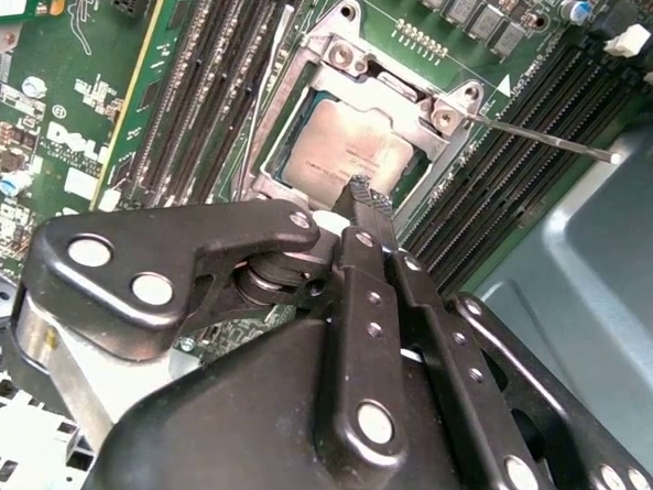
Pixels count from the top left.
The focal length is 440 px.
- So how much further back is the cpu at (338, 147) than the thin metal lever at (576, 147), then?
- 2.1 inches farther.
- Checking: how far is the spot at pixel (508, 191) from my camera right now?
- Approximately 7.3 inches.
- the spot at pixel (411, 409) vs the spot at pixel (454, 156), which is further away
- the spot at pixel (454, 156)
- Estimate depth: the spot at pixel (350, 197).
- 6.1 inches.
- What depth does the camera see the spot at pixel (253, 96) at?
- About 6.6 inches from the camera.
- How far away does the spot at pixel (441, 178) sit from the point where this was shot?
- 7.3 inches.
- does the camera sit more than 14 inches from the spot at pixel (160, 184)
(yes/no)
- no
